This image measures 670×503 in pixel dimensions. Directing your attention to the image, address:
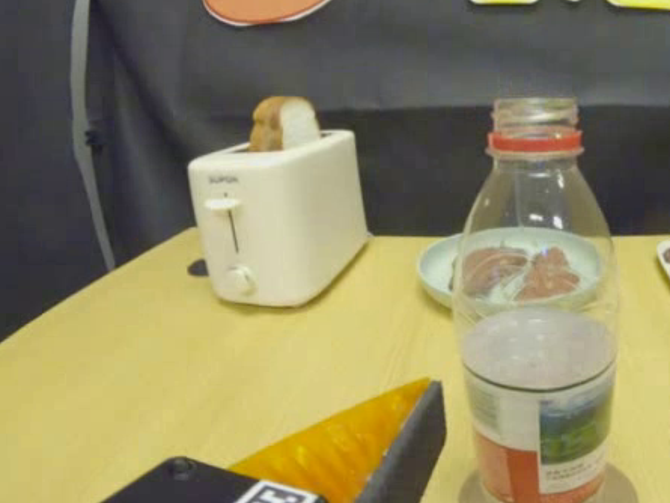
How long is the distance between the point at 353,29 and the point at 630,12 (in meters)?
0.457

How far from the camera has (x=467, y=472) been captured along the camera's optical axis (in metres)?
0.276

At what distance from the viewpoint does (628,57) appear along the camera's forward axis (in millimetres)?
592

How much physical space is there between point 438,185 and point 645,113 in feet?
1.163

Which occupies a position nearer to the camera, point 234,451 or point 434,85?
point 234,451

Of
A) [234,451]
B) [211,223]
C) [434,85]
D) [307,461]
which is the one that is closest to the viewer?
[307,461]

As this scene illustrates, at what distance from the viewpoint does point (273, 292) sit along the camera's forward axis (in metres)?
0.525

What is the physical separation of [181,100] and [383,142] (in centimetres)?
44.4

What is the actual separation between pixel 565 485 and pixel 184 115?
944 millimetres

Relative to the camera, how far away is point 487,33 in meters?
0.677

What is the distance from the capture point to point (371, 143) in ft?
2.639

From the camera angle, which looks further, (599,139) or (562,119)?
(599,139)

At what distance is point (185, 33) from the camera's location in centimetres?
88.7

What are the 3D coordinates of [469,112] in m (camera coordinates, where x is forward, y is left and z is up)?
(0.723, -0.201, 0.250)

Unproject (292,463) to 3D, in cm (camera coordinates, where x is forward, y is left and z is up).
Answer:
(10.6, 1.5, -5.4)

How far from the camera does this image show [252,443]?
340 mm

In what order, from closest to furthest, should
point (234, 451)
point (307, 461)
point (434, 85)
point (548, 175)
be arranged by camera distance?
point (307, 461) < point (548, 175) < point (234, 451) < point (434, 85)

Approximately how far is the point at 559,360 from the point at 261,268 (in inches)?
15.54

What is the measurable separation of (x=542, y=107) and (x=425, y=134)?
2.098 ft

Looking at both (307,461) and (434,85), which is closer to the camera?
(307,461)

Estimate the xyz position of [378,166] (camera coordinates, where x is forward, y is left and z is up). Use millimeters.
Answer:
(812, -70, 160)

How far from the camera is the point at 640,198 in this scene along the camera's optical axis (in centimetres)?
62.9

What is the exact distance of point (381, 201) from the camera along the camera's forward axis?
0.830 metres
